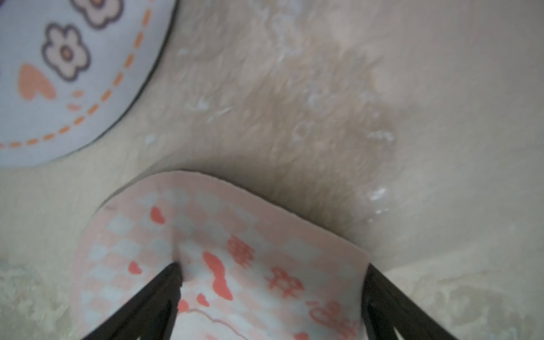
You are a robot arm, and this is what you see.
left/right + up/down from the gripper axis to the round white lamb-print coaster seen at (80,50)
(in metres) The in-plane displacement from the gripper axis to the round white lamb-print coaster seen at (80,50) amounts to 0.07 m to the left and 0.09 m up.
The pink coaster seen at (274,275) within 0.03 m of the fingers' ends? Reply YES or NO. YES
